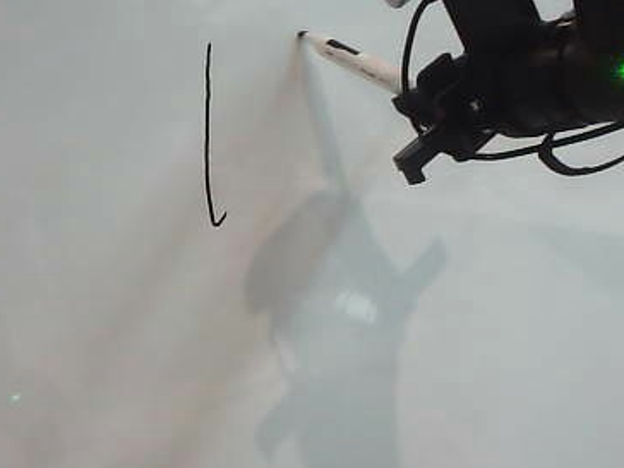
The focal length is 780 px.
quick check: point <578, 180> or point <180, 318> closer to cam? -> Point <180, 318>.
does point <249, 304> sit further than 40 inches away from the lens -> Nope.
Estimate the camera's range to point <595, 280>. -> Roughly 27.9 inches.
